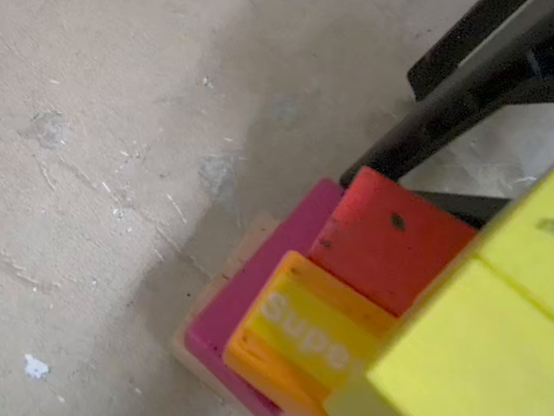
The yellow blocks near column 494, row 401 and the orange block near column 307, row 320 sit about 0.041 m from each other.
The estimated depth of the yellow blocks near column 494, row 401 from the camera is 0.096 m.
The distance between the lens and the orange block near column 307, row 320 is 0.127 m.
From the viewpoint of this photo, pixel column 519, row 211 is 0.113 m away.
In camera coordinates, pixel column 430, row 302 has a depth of 0.103 m.
